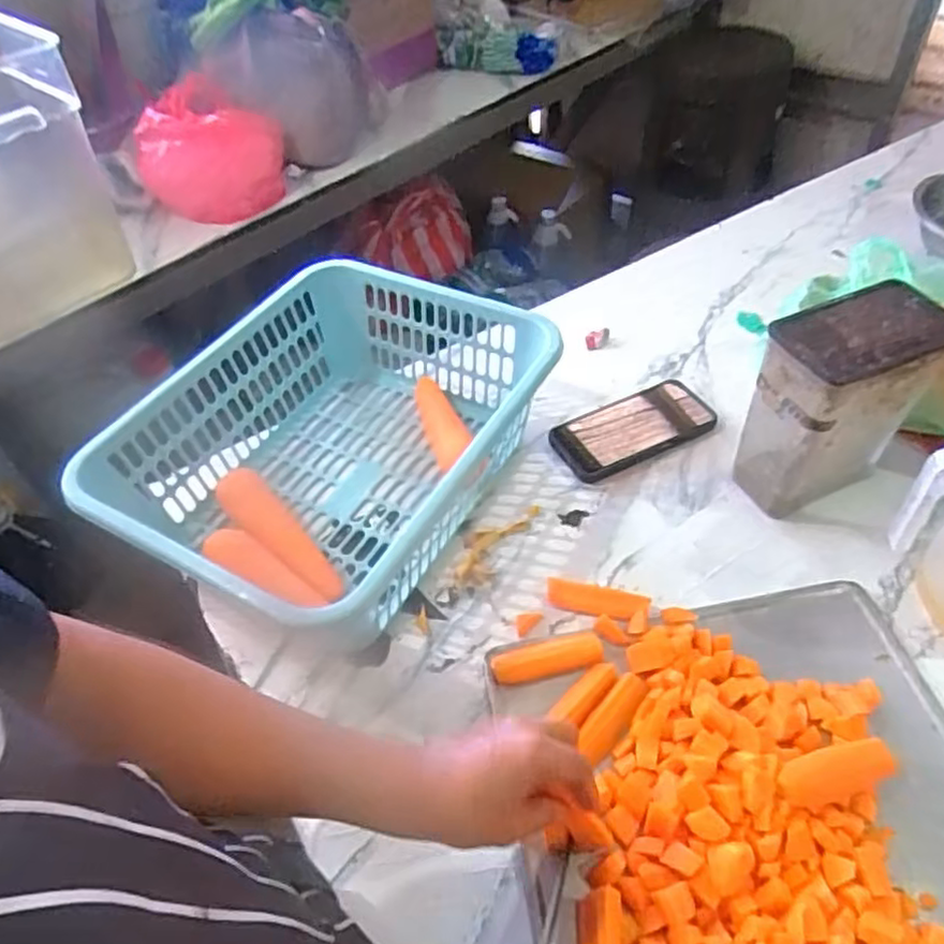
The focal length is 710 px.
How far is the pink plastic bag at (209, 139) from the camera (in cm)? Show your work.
Opposite edges: (133, 148), (283, 148)
Physical size ≈ 24.6 cm
Apparent size = 283 − 133 = 150 px
Depth = focal length × physical size / apparent size = 710 × 24.6 / 150 = 116.4 cm
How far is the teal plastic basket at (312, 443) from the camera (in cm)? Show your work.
Opposite edges: (410, 275), (229, 598)
Physical size ≈ 35.7 cm
Apparent size = √((410 − 229)² + (598 − 275)²) = 370 px
Depth = focal length × physical size / apparent size = 710 × 35.7 / 370 = 68.5 cm
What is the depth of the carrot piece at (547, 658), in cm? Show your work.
Opposite edges: (490, 672), (603, 645)
Physical size ≈ 9.6 cm
Apparent size = √((603 − 490)² + (672 − 645)²) = 116 px
Depth = focal length × physical size / apparent size = 710 × 9.6 / 116 = 58.8 cm
